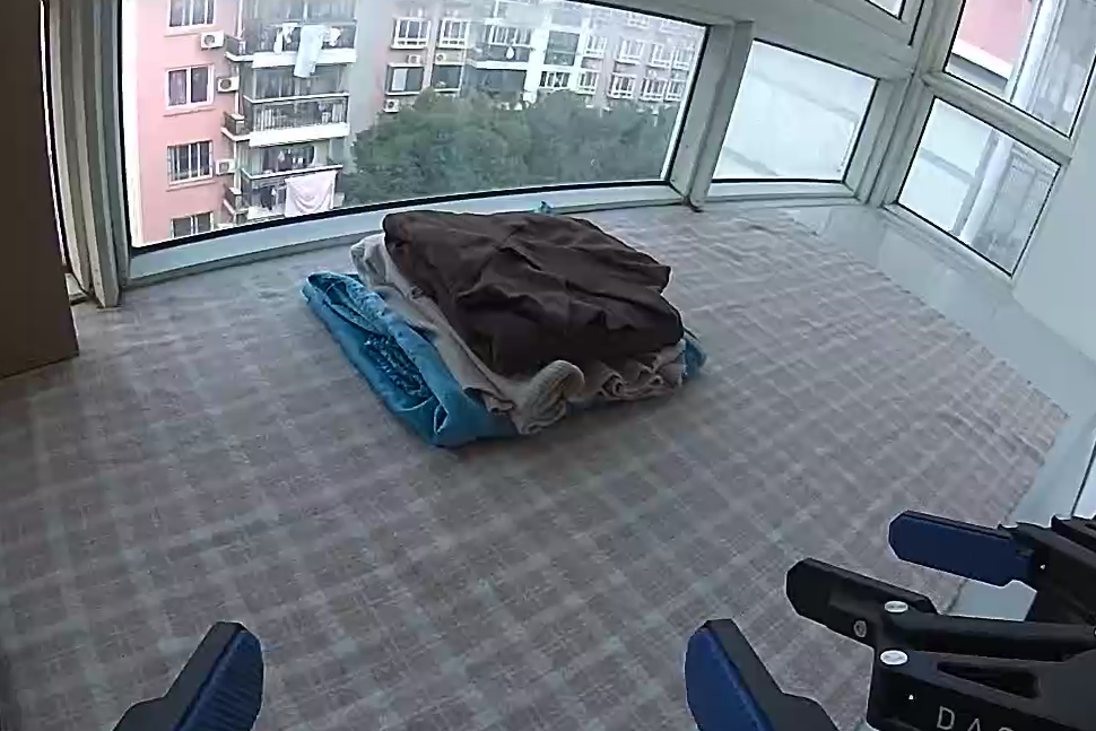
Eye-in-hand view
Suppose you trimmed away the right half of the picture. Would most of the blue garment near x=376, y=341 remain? yes
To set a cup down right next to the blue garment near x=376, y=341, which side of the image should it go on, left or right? left
